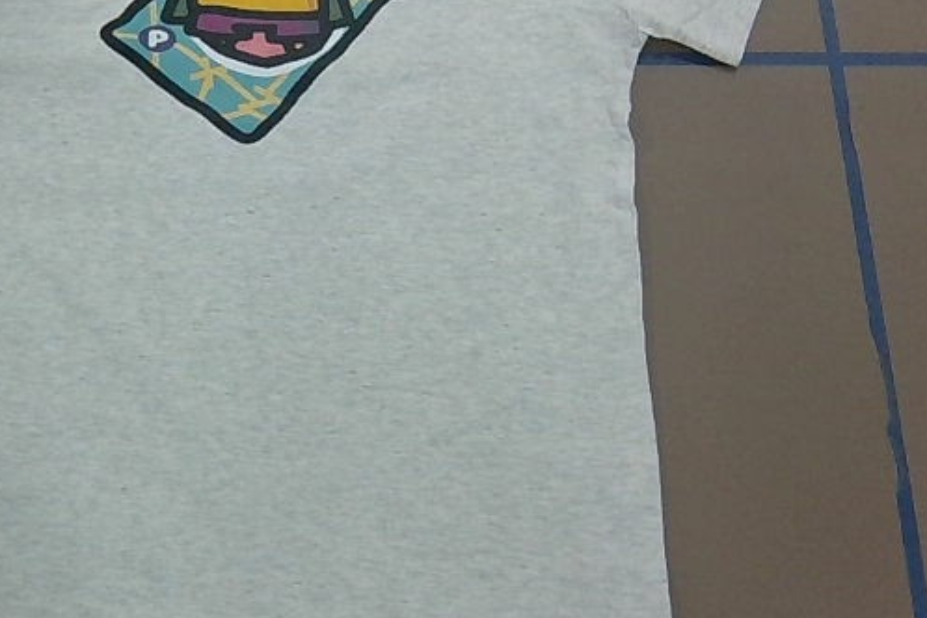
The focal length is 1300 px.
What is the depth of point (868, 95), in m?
0.89
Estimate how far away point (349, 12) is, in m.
0.91
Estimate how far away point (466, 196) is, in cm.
85.8
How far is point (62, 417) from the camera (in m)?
0.80
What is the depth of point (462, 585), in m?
0.78
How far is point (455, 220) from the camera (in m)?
0.85
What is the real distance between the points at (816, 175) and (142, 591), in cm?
51.5
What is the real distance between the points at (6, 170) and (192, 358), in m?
0.18
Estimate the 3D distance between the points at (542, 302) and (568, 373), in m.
0.05
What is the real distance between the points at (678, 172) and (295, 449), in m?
0.32
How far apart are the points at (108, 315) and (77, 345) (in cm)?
2.7
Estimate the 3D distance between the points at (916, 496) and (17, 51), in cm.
64.4
